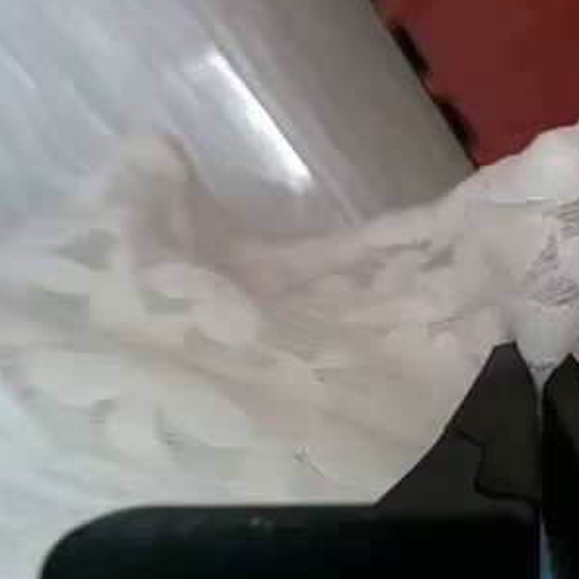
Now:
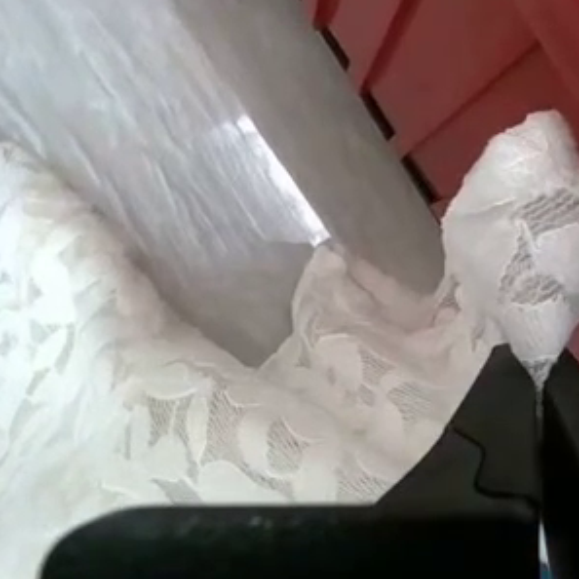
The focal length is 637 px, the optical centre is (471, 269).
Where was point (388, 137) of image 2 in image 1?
[422, 74]
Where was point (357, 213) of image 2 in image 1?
[384, 160]
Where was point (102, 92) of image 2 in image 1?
[94, 21]
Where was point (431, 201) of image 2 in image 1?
[465, 147]
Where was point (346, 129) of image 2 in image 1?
[370, 66]
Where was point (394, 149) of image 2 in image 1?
[424, 88]
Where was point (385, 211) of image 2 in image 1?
[414, 158]
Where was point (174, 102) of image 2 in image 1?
[177, 33]
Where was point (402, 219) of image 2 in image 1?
[433, 166]
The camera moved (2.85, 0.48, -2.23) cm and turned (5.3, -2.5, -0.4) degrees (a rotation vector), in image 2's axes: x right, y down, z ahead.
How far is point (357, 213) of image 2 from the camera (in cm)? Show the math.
Same point in image 1: (384, 160)
Lens distortion: small
With the camera's turn undone = (384, 160) rotated by (-5.3, 2.5, 0.4) degrees = (414, 220)
Disparity in x = 414 − 357 = 57 px
Pixels from centre = 414 − 471 = -57 px
Depth = (focal length × move right − pixels from centre × move ahead) / disparity = (637 × 2.85 − (-57) × (-2.23)) / 57 = (1815.45 − 127.11) / 57 = 1688.34 / 57 = 29.6 cm
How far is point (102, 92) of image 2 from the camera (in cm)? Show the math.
Same point in image 1: (94, 21)
Lens distortion: small
With the camera's turn undone = (94, 21) rotated by (-5.3, 2.5, 0.4) degrees = (143, 89)
Disparity in x = 143 − 102 = 41 px
Pixels from centre = 143 − 471 = -328 px
Depth = (focal length × move right − pixels from centre × move ahead) / disparity = (637 × 2.85 − (-328) × (-2.23)) / 41 = (1815.45 − 731.44) / 41 = 1084.01 / 41 = 26.4 cm
